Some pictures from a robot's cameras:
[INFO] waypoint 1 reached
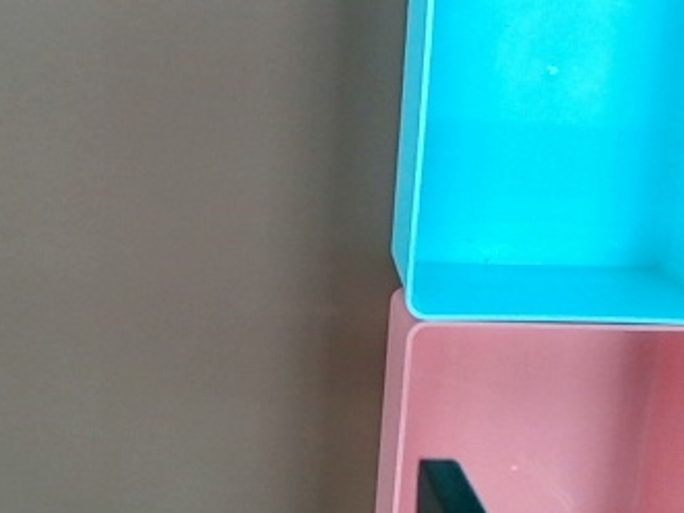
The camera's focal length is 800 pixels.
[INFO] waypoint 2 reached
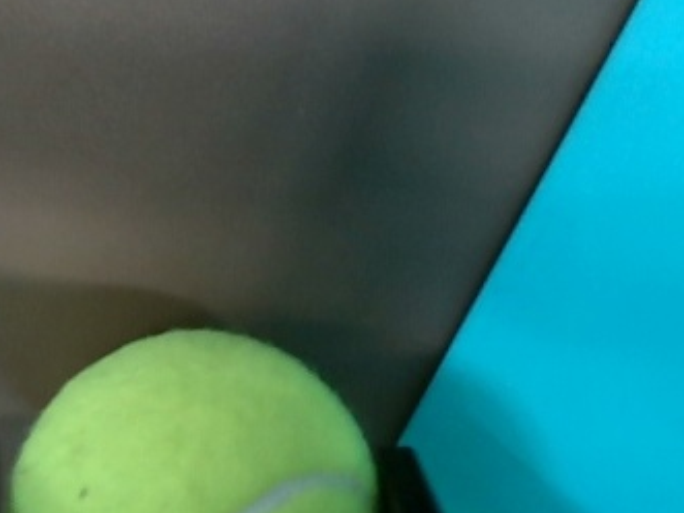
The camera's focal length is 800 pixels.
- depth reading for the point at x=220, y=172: 5.8 in
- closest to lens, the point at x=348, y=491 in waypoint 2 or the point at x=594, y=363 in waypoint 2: the point at x=348, y=491 in waypoint 2
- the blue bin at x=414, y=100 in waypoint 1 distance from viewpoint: 21.1 in
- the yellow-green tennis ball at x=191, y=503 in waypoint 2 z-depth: 4.7 in
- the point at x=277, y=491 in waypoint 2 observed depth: 4.9 in
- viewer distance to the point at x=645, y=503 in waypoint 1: 27.9 in
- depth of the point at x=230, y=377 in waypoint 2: 5.2 in
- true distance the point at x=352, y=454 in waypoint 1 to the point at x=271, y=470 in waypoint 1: 2.7 in
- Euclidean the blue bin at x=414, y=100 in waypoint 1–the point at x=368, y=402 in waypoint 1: 10.2 in
